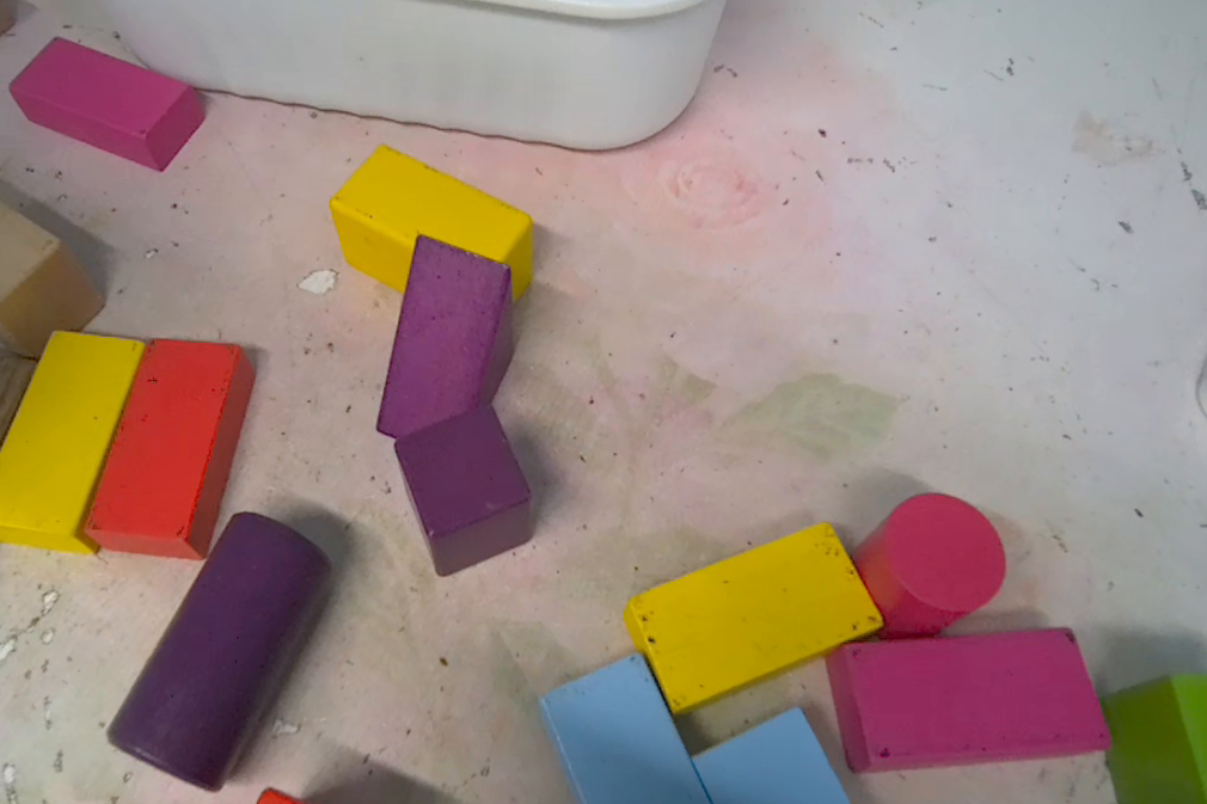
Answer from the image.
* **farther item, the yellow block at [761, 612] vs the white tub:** white tub
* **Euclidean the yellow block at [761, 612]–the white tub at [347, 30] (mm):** 212
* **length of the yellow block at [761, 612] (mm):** 60
